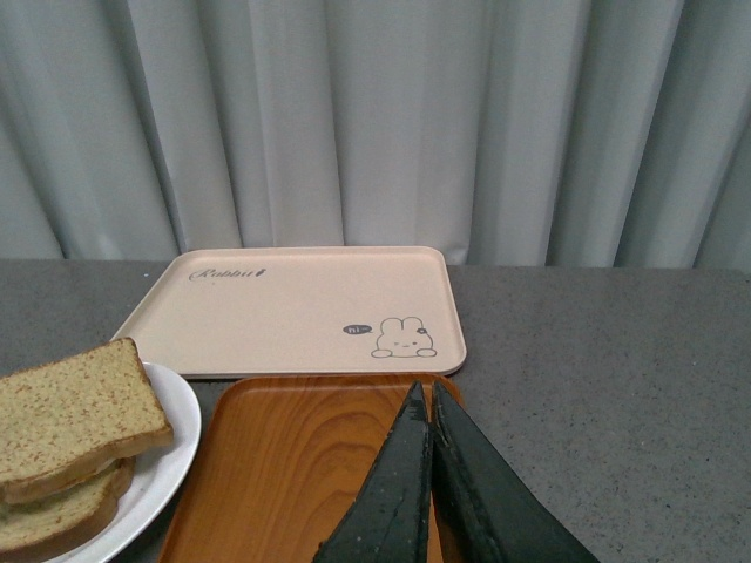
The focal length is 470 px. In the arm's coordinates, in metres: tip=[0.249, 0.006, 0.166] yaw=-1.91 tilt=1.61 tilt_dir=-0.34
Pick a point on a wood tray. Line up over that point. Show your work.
Wood tray: at (288, 450)
Going straight down, the gripper lands: below the image
Gap right in the image: about -0.088 m
Gap up in the image: about 0.197 m
Image right, in the arm's axes = (cos(yaw), sin(yaw)) = (cos(-1.91), sin(-1.91)) = (-0.333, -0.943)
Image up, in the arm's axes = (-sin(yaw), cos(yaw)) = (0.943, -0.333)
Move = gap right * image right + gap up * image up = -0.088 * (-0.333, -0.943) + 0.197 * (0.943, -0.333) = (0.215, 0.017) m
Goal = tip + move = (0.249, 0.006) + (0.215, 0.017) = (0.464, 0.023) m
Length of the move = sqrt(0.215^2 + 0.017^2) = 0.216 m
Already lined up (within 0.02 m)? 0.216 >= 0.02, so no
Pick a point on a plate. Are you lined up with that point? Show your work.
Plate: at (162, 466)
Going straight down, the gripper lands: below the image
Gap right in the image: about -0.178 m
Gap up in the image: about 0.170 m
Image right, in the arm's axes = (cos(yaw), sin(yaw)) = (cos(-1.91), sin(-1.91)) = (-0.333, -0.943)
Image up, in the arm's axes = (-sin(yaw), cos(yaw)) = (0.943, -0.333)
Move = gap right * image right + gap up * image up = -0.178 * (-0.333, -0.943) + 0.170 * (0.943, -0.333) = (0.220, 0.111) m
Goal = tip + move = (0.249, 0.006) + (0.220, 0.111) = (0.469, 0.117) m
Length of the move = sqrt(0.220^2 + 0.111^2) = 0.246 m
Lined up (within 0.02 m)? 0.246 >= 0.02, so no
